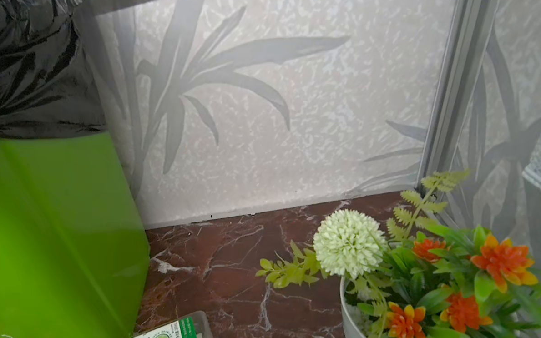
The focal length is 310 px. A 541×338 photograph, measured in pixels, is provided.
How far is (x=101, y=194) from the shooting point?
362 mm

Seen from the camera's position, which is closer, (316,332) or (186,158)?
(316,332)

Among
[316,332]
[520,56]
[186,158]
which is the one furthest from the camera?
[186,158]

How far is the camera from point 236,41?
0.479 meters

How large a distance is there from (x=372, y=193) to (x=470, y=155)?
0.507ft

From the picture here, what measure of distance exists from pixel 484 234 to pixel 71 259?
1.158 feet

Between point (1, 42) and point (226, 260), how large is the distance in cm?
38.7

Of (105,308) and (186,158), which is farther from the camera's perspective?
(186,158)

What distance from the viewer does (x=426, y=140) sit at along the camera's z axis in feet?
1.936

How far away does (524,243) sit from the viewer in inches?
17.91

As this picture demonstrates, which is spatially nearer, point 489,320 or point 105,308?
point 489,320

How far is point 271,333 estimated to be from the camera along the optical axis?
38.3 centimetres

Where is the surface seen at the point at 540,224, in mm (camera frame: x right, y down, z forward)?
(317, 67, 433)

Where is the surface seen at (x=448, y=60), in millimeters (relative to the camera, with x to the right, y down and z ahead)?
(247, -141, 523)

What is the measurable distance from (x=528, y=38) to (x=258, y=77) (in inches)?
12.57

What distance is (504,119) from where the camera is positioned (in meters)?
0.477

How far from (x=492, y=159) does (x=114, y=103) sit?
1.880 ft

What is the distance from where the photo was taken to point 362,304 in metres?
0.274

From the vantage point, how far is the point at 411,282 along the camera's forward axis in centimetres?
27.2

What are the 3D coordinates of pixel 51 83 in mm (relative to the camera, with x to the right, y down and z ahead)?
(-208, -77, 269)

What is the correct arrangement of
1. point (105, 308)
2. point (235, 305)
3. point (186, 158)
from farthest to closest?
point (186, 158) > point (235, 305) > point (105, 308)

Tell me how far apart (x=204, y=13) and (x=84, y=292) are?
382 millimetres

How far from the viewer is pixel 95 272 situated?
1.041ft
